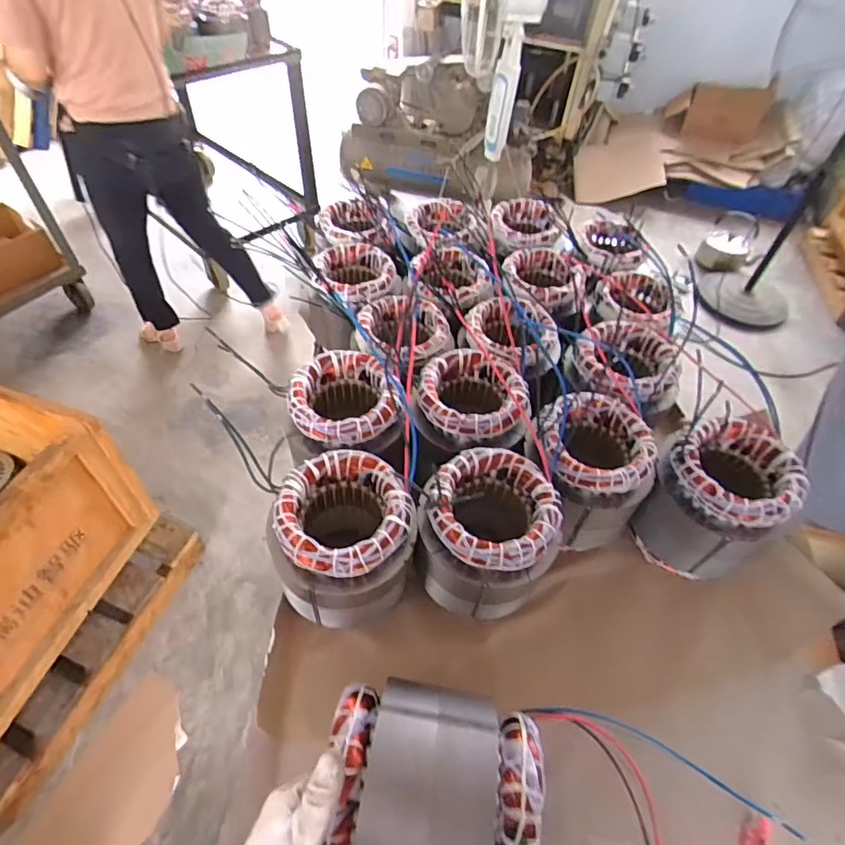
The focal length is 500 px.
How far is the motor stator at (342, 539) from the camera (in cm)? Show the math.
Edge pixels: (341, 449), (341, 628)
Real size: about 20.2 cm
Size in pixels = 628 - 449 = 179 px
Depth = focal length * real size / size in pixels = 500 * 20.2 / 179 = 56.4 cm
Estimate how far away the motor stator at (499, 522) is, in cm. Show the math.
Edge pixels: (490, 448), (490, 620)
Real size: about 19.6 cm
Size in pixels = 620 - 448 = 172 px
Depth = focal length * real size / size in pixels = 500 * 19.6 / 172 = 57.0 cm
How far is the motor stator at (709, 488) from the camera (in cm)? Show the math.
Edge pixels: (760, 423), (686, 578)
Real size: about 20.9 cm
Size in pixels = sqrt((760 - 686)^2 + (578 - 423)^2) = 172 px
Depth = focal length * real size / size in pixels = 500 * 20.9 / 172 = 60.8 cm
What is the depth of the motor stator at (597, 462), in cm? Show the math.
Edge pixels: (587, 391), (587, 551)
Real size: about 20.1 cm
Size in pixels = 551 - 391 = 160 px
Depth = focal length * real size / size in pixels = 500 * 20.1 / 160 = 62.8 cm
